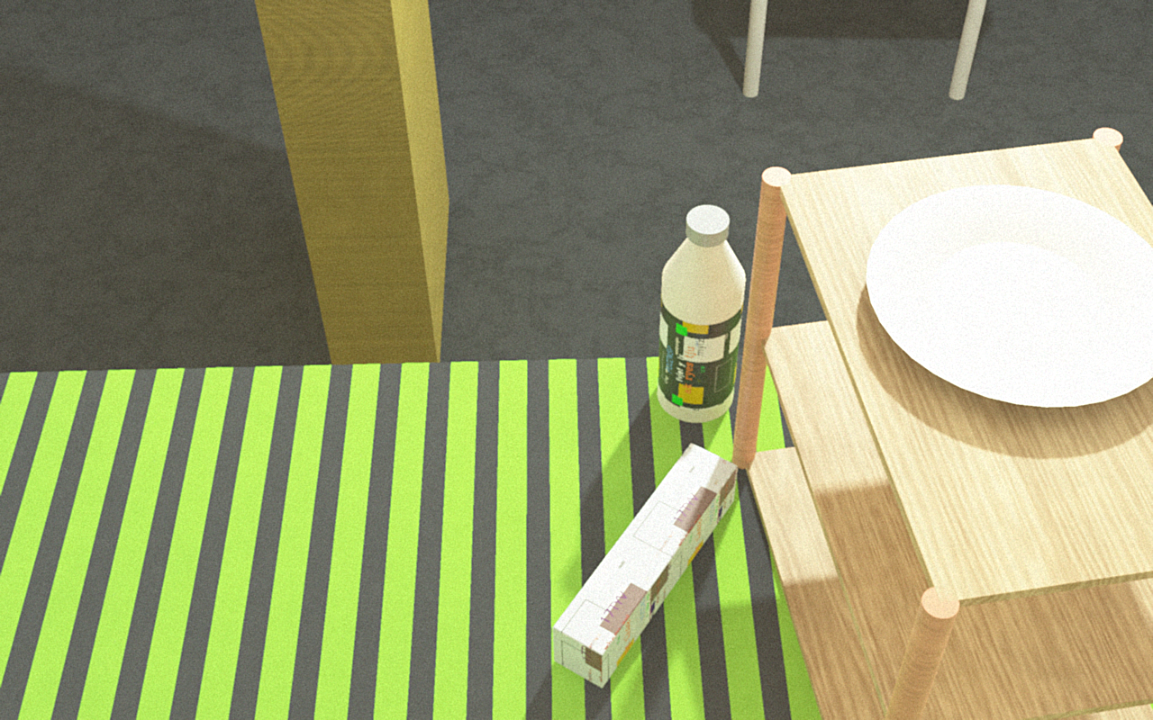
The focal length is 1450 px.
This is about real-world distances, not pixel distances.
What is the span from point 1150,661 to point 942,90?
6.576ft

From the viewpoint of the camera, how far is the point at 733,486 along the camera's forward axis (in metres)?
1.077

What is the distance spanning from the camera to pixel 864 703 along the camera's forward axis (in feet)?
3.196

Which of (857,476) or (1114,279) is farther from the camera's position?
(857,476)

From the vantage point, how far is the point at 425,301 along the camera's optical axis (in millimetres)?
2112

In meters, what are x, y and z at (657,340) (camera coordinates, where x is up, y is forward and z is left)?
(0.031, 2.281, -0.127)

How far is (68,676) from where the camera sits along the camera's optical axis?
100.4 cm

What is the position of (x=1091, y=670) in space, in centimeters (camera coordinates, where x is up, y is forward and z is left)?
(-17.8, 83.1, -29.6)

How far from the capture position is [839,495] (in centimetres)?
91.5

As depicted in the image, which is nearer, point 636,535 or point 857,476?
point 857,476

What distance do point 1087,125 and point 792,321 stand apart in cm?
75.2

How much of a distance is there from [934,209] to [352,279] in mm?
1325

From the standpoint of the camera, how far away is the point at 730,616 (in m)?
1.029

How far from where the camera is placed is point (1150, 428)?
0.767 metres

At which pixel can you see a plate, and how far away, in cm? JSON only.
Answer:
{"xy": [1018, 294], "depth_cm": 82.8}

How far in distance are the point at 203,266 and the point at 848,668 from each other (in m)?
1.668

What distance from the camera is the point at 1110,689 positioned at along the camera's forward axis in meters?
0.822

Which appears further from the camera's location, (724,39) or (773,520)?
(724,39)
